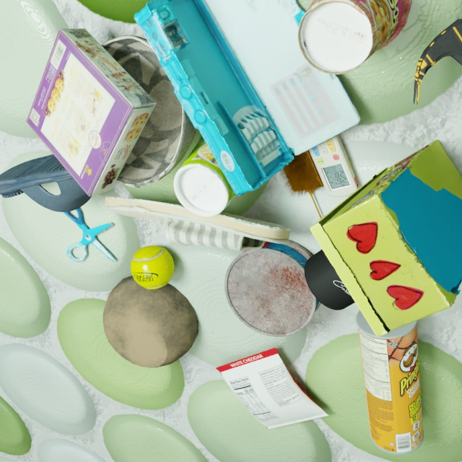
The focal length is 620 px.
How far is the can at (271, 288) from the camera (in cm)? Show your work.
Edge pixels: (271, 242), (271, 336)
True size ~ 12.8 cm
Size in pixels = 336 - 242 = 94 px
Depth = focal length * true size / size in pixels = 620 * 12.8 / 94 = 84.4 cm
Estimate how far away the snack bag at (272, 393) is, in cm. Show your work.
Edge pixels: (217, 368), (327, 415)
True size ~ 19.2 cm
Size in pixels = sqrt((327 - 217)**2 + (415 - 368)**2) = 120 px
Depth = focal length * true size / size in pixels = 620 * 19.2 / 120 = 99.2 cm
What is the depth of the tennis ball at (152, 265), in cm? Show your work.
Edge pixels: (130, 267), (174, 267)
True size ~ 6.7 cm
Size in pixels = 174 - 130 = 44 px
Depth = focal length * true size / size in pixels = 620 * 6.7 / 44 = 94.4 cm
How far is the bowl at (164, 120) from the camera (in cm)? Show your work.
Edge pixels: (134, 35), (151, 184)
True size ~ 18.6 cm
Size in pixels = sqrt((151 - 134)**2 + (184 - 35)**2) = 150 px
Depth = focal length * true size / size in pixels = 620 * 18.6 / 150 = 76.9 cm
